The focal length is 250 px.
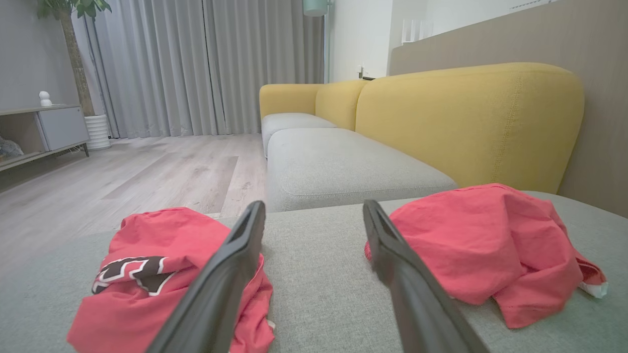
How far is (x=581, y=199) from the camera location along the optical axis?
71.8 cm

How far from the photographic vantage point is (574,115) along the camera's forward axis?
67.6cm

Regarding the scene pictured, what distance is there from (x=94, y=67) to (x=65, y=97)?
725mm

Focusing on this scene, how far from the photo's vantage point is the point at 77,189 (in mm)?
1517

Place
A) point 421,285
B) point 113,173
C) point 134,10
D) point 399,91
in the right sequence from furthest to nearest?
point 134,10
point 113,173
point 399,91
point 421,285

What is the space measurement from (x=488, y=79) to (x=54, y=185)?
246.0cm

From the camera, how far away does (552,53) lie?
2.613ft

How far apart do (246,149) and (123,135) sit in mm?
1992

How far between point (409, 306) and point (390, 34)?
6.841 feet

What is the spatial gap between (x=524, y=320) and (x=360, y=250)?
0.17 meters

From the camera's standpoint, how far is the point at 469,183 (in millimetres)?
766

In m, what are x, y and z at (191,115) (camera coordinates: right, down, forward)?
(-1.689, -0.843, 3.396)

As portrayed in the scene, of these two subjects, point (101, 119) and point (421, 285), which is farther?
point (101, 119)

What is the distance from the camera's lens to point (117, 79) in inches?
121.01

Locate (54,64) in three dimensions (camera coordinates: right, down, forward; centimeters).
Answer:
(-261.0, -113.9, 235.5)

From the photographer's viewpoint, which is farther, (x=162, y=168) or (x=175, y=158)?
(x=175, y=158)

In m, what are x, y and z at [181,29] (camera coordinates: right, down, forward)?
(-1.658, -1.845, 3.080)

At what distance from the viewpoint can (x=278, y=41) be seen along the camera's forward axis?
3.38 meters

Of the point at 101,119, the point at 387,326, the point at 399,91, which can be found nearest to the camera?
the point at 387,326

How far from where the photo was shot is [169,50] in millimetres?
3116

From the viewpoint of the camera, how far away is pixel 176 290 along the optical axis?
0.602 feet

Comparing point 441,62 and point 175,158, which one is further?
point 175,158

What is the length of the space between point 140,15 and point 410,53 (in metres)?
3.27
